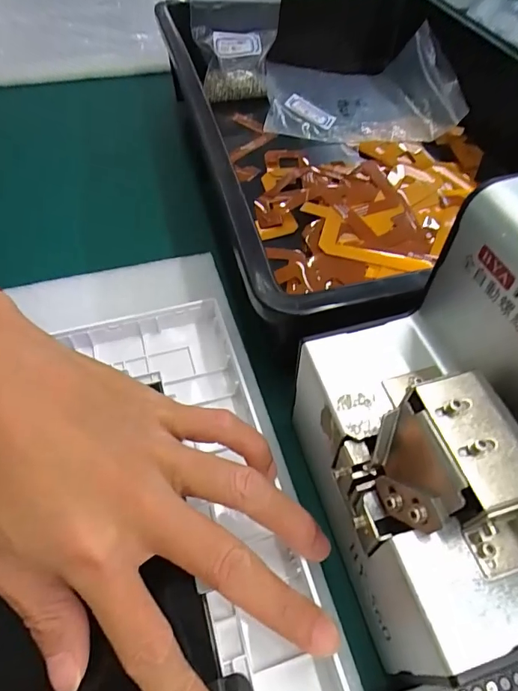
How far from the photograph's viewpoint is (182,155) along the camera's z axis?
548 mm

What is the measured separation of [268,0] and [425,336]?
432mm

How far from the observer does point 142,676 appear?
6.09 inches

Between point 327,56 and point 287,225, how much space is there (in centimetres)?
37.0

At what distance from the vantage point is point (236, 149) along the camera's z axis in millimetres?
421

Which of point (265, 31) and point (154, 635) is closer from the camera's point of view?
point (154, 635)

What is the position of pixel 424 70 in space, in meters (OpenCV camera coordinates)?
(0.170, -0.283, 0.450)

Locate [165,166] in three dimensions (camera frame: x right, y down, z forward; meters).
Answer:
(-0.123, -0.234, 0.571)

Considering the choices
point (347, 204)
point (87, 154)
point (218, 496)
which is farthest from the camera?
point (87, 154)

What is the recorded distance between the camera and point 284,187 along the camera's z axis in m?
0.378

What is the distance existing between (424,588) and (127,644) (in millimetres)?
103

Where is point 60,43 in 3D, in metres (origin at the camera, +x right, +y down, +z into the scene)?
(-0.248, -0.377, 0.545)

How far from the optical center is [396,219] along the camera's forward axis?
33.4cm

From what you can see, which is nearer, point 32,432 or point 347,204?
point 32,432

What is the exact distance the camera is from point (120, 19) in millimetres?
551

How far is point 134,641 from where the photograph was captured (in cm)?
15.3

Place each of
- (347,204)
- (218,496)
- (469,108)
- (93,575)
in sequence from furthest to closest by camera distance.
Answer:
(469,108) → (347,204) → (218,496) → (93,575)

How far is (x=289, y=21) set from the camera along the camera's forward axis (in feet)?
1.597

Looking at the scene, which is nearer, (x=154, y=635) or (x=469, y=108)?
(x=154, y=635)

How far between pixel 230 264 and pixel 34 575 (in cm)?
19.9

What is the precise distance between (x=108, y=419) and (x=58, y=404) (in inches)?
0.77

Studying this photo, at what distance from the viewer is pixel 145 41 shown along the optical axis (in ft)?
1.794
